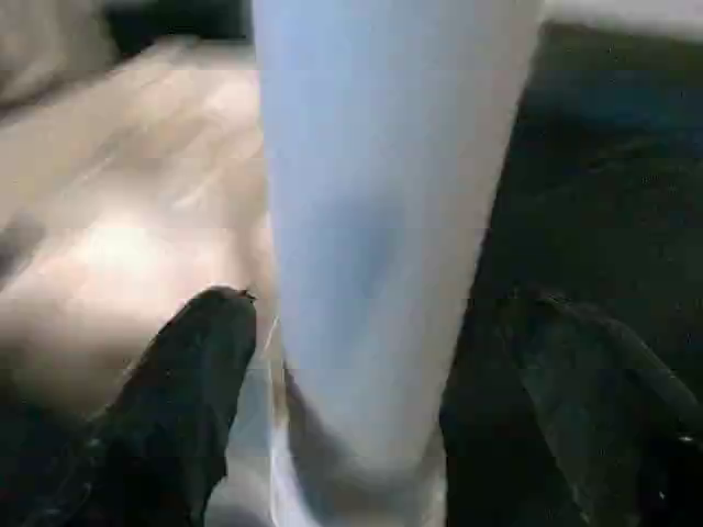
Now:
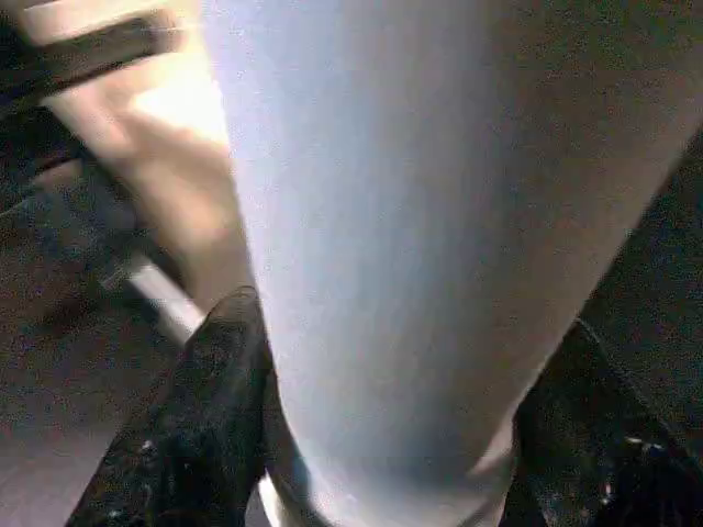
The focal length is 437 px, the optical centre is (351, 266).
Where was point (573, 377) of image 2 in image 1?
on the gripper
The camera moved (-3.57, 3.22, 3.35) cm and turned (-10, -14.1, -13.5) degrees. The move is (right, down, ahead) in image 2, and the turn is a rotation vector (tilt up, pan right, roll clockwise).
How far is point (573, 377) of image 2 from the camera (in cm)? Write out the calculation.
Match in image 1: it moves with the camera, so can't triangulate
Estimated depth ~ 7.3 cm
